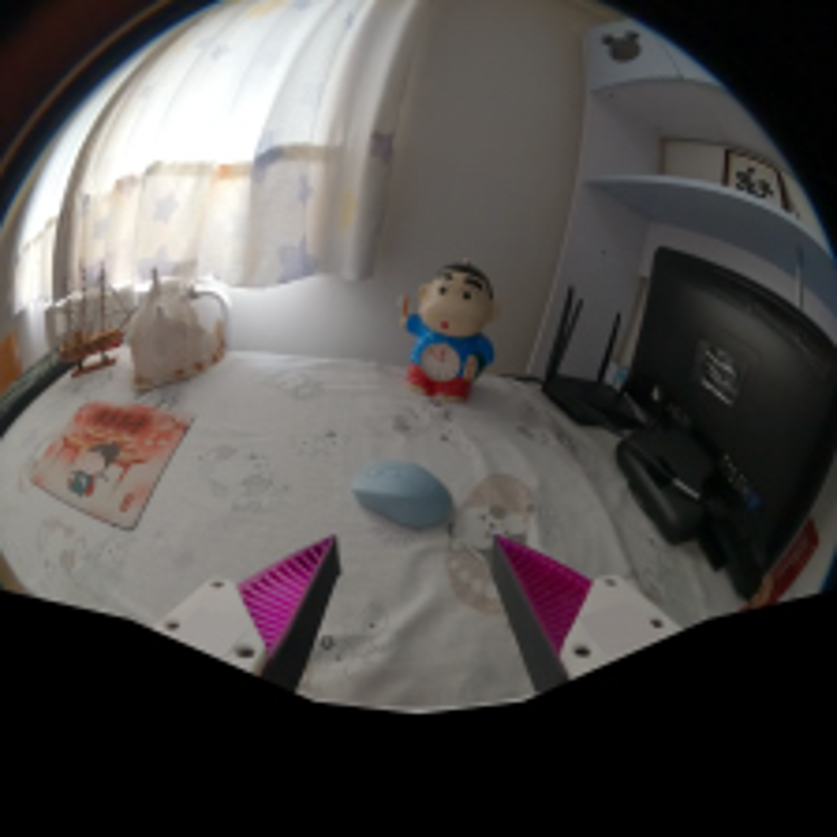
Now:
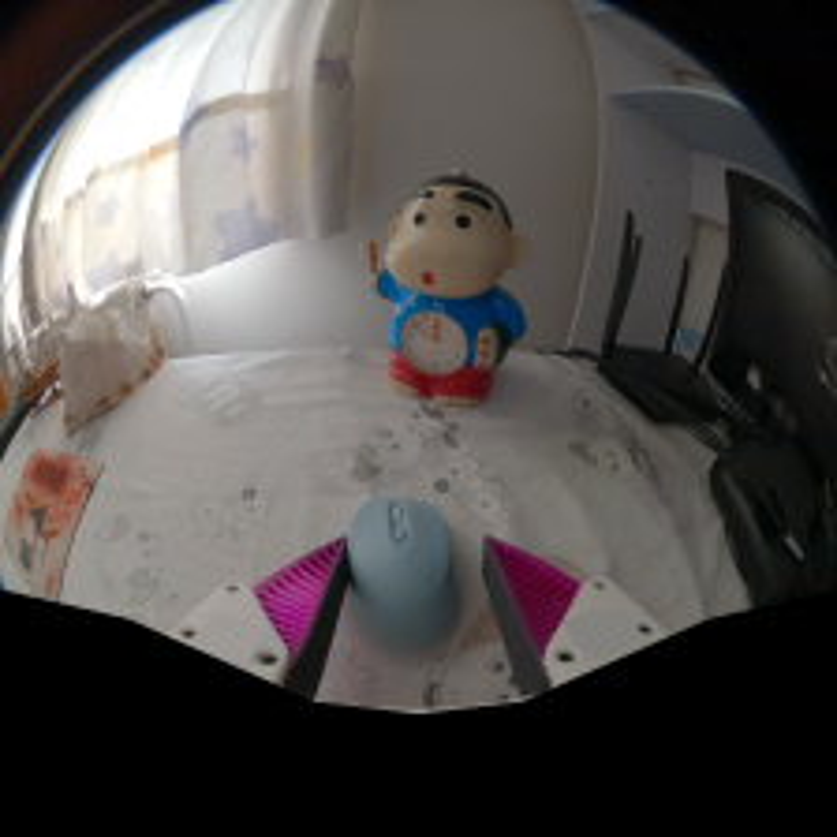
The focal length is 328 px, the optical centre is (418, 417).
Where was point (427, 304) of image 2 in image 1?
[440, 339]
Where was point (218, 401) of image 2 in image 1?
[290, 384]
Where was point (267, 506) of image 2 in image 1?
[345, 440]
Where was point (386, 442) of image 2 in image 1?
[411, 414]
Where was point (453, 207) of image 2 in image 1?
[462, 286]
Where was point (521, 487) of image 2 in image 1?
[487, 443]
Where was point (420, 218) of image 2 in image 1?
[442, 290]
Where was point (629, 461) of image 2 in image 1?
[556, 440]
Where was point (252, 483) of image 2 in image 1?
[332, 429]
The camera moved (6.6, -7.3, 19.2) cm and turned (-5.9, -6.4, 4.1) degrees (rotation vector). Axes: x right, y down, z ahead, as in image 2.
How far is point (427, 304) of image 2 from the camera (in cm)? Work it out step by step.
Same point in image 1: (440, 339)
Lens distortion: small
With the camera's turn undone = (440, 339) rotated by (5.9, 6.4, -4.1) degrees = (471, 298)
Shift in x = 471 - 427 = 44 px
Pixels from centre = 471 - 418 = 53 px
Depth = (focal length * move right - pixels from centre * move ahead) / shift = (328 * 6.6 - 53 * 19.2) / 44 = (2164.8 - 1017.6) / 44 = 1147.2 / 44 = 26.1 cm
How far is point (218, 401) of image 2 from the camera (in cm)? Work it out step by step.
Same point in image 1: (290, 384)
Lens distortion: too large to triangulate
Depth by eye: about 30.8 cm
